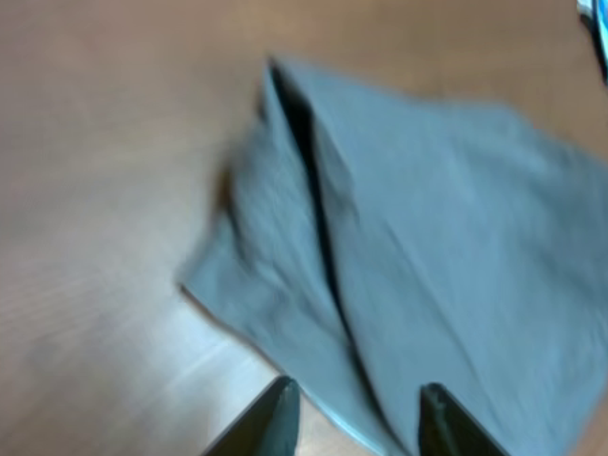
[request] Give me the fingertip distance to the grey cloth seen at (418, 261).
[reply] The gap is 7.1 inches.
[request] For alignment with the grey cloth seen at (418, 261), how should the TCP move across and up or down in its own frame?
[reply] Move 1.4 inches right and 2.2 inches down.
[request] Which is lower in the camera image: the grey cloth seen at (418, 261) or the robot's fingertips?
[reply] The robot's fingertips are lower in the camera image.
